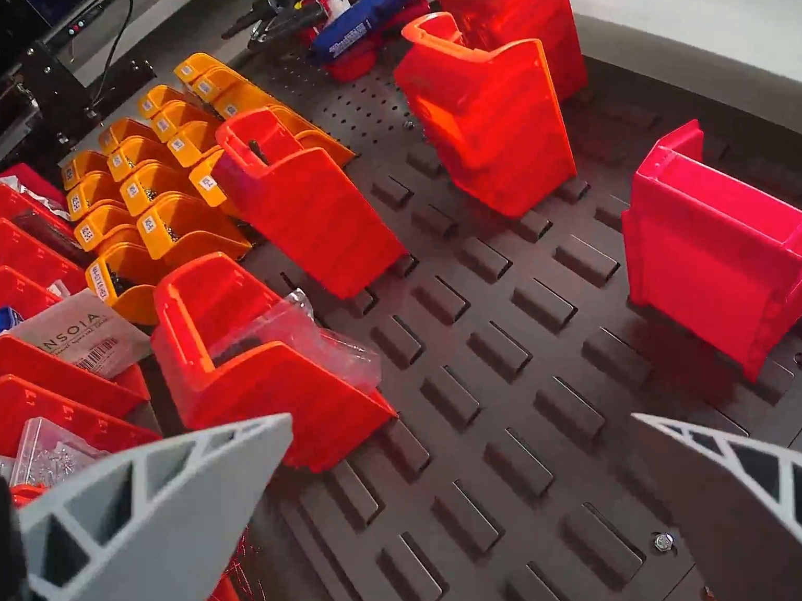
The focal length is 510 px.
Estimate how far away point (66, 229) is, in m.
0.576
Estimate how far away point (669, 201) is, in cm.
25.7
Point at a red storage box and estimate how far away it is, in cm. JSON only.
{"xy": [204, 299], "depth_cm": 32.7}
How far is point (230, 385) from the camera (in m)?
0.260
